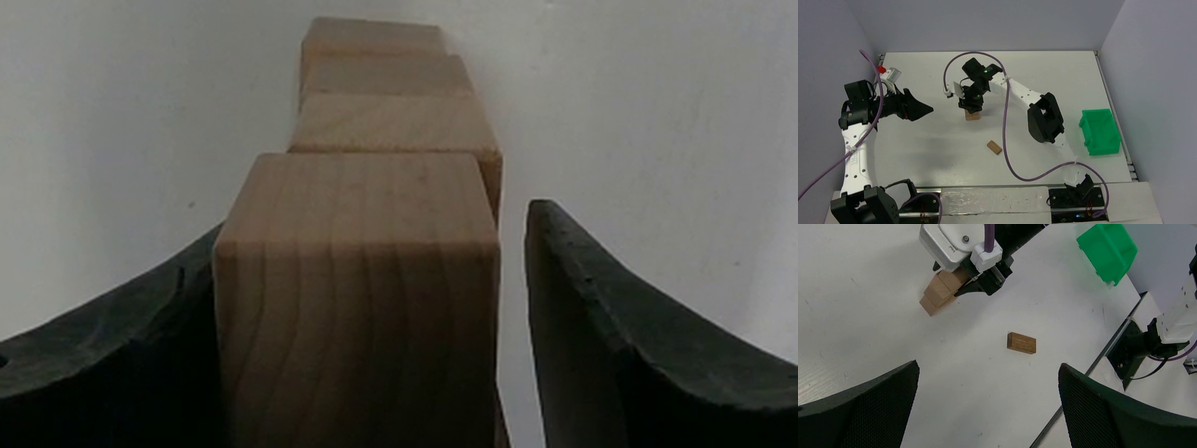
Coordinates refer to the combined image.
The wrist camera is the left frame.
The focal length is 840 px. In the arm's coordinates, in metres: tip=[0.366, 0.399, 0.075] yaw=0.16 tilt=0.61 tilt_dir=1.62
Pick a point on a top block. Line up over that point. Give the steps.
Top block: at (357, 317)
Going straight down, the gripper lands at: (405, 213)
Error right in the picture: about -0.006 m
Error up in the picture: about 0.014 m (measured parallel to the ground, though from here the point appears below the landing spot)
Picture right, in the arm's axes = (cos(yaw), sin(yaw)) = (cos(0.16), sin(0.16)) = (0.987, 0.159)
Picture up, in the arm's axes = (-sin(yaw), cos(yaw)) = (-0.159, 0.987)
Move = error right * picture right + error up * picture up = -0.006 * (0.987, 0.159) + 0.014 * (-0.159, 0.987) = (-0.008, 0.013) m
Target = tip + move = (0.366, 0.399) + (-0.008, 0.013) = (0.358, 0.412) m
Distance to move = sqrt((-0.008)^2 + 0.013^2) = 0.015 m
Lined up to begin with (within 0.02 m)? 0.015 < 0.02, so yes
